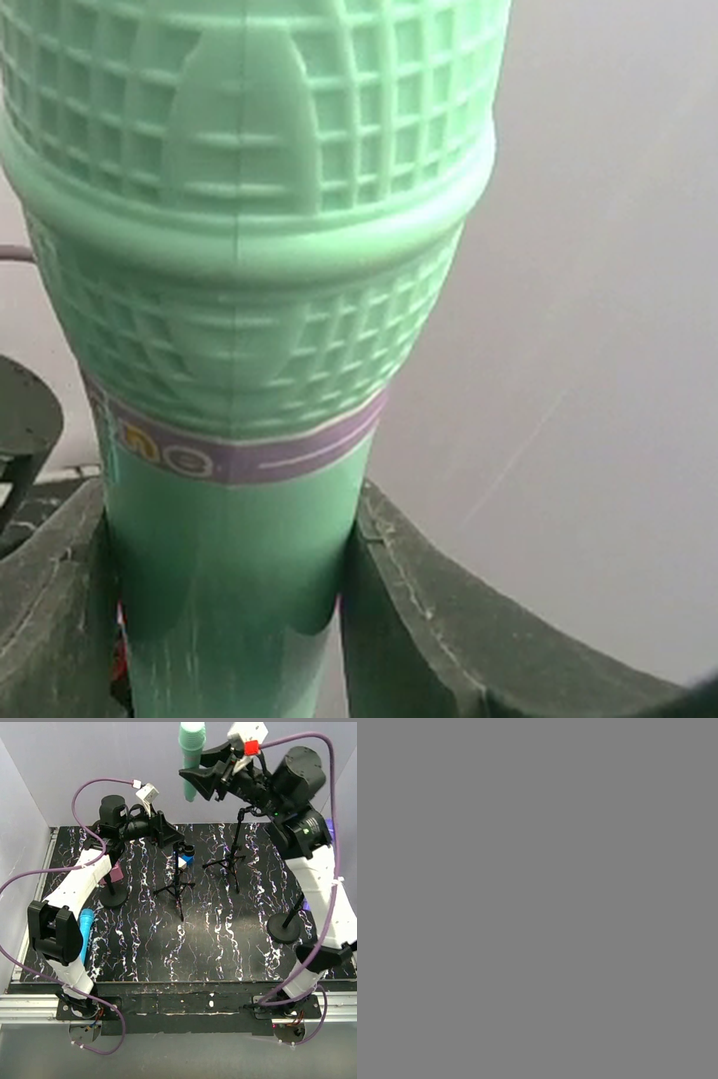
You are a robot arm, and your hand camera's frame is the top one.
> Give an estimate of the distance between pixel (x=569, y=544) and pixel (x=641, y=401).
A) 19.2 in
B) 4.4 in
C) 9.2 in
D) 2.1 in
B
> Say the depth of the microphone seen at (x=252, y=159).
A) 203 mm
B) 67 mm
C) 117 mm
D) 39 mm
B
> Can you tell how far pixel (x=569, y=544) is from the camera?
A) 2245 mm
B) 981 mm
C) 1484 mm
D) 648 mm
D
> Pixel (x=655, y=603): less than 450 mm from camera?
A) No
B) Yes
A
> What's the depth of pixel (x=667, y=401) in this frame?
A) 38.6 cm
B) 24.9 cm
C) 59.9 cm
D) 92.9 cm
C
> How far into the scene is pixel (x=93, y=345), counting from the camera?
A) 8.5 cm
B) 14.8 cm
A
